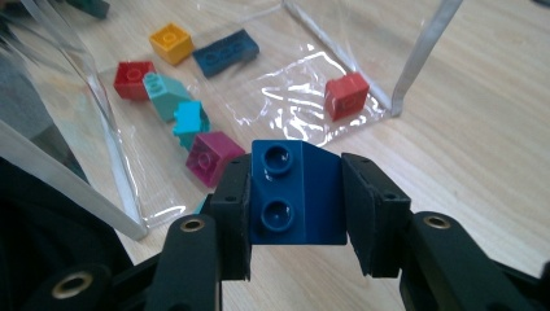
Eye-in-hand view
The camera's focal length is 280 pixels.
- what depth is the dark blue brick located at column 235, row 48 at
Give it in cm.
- 29.7 cm.
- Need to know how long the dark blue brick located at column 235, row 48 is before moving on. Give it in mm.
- 63 mm.
